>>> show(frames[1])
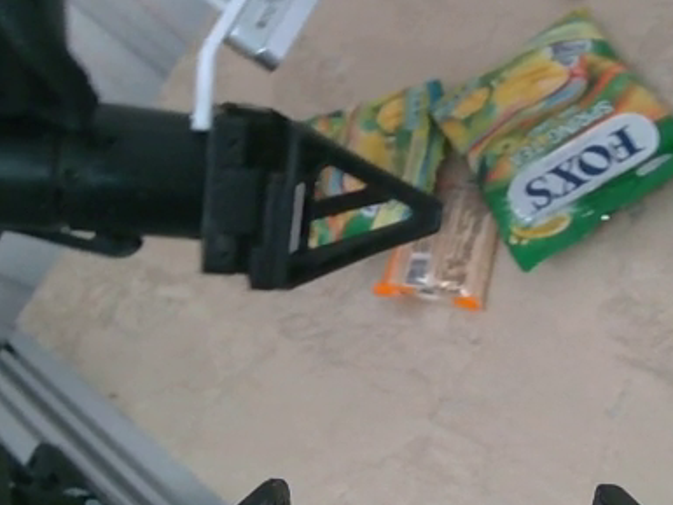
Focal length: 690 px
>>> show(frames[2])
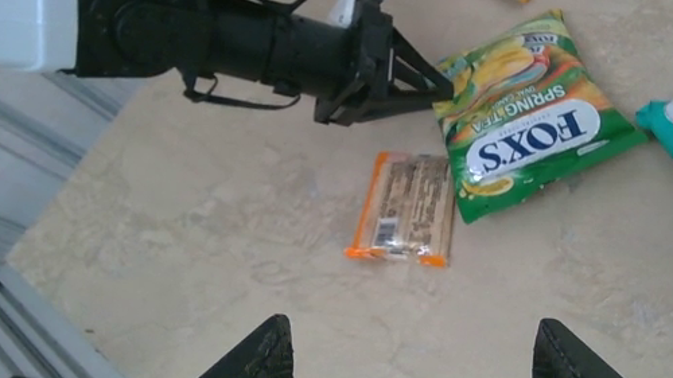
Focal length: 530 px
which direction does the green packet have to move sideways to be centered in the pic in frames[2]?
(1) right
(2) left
2
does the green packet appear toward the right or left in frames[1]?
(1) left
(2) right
2
